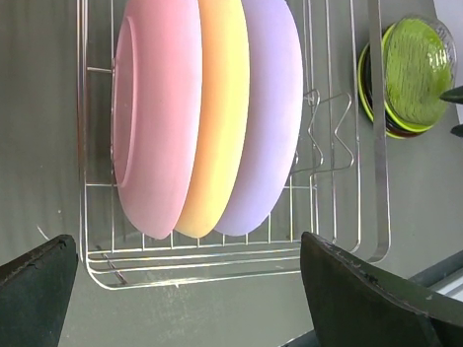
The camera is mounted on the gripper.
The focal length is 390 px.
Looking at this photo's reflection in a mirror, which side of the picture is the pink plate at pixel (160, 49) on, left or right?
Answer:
right
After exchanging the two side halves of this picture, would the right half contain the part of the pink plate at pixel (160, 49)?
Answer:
yes
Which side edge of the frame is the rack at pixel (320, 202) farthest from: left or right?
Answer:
left
